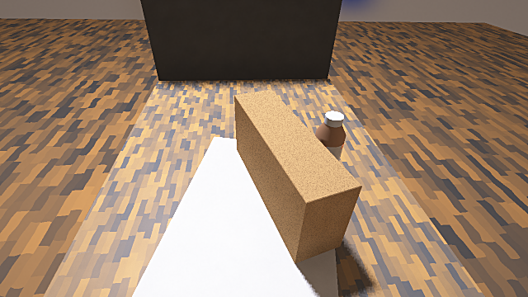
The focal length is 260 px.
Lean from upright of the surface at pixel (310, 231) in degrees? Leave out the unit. 0
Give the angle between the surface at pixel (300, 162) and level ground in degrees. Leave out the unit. 0
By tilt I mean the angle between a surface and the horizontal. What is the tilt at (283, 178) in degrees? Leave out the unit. 90
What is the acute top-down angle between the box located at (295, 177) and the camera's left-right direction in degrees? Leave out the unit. 68
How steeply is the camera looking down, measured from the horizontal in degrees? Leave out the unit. 38
